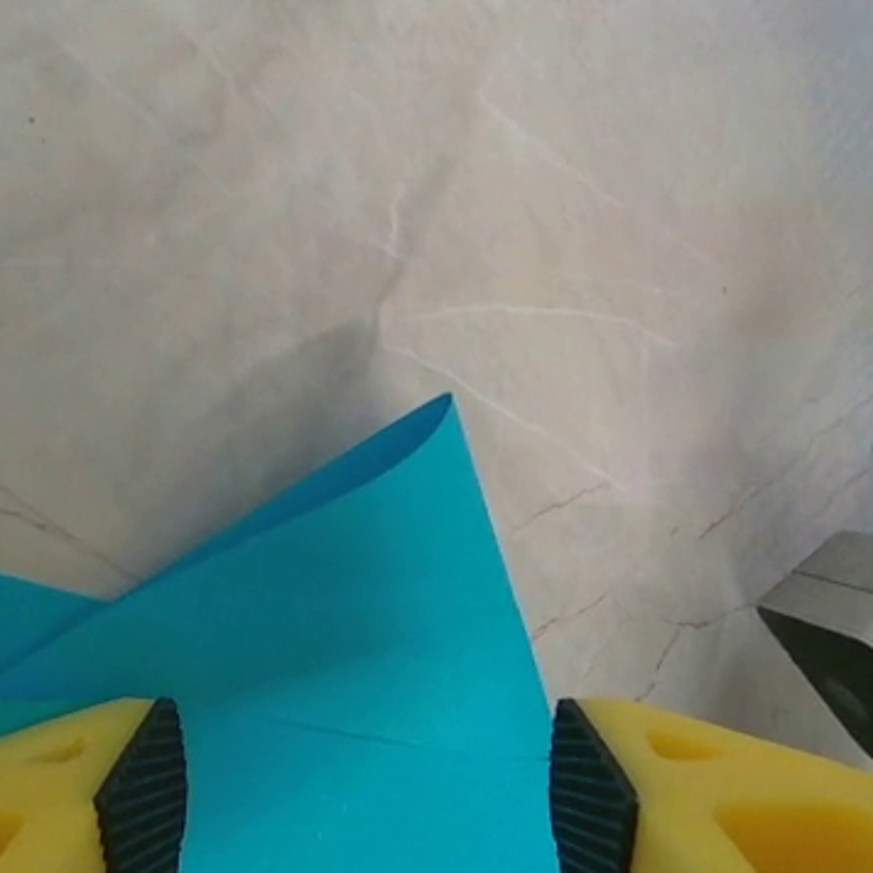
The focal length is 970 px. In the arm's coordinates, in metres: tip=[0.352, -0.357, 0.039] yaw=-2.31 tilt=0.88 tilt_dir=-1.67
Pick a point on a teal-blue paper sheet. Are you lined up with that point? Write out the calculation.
Teal-blue paper sheet: pixel (334, 643)
Going straight down, the gripper lands at: (262, 711)
Error right in the image ≈ 0.010 m
Error up in the image ≈ 0.005 m
Image right, in the arm's axes = (cos(yaw), sin(yaw)) = (cos(-2.31), sin(-2.31)) = (-0.674, -0.739)
Image up, in the arm's axes = (-sin(yaw), cos(yaw)) = (0.739, -0.674)
Move = error right × image right + error up × image up = 0.010 × (-0.674, -0.739) + 0.005 × (0.739, -0.674) = (-0.003, -0.011) m
New position = tip + move = (0.352, -0.357) + (-0.003, -0.011) = (0.349, -0.368) m
Distance to move = √((-0.003)² + (-0.011)²) = 0.011 m
Lined up (within 0.02 m)? 0.011 < 0.02, so yes
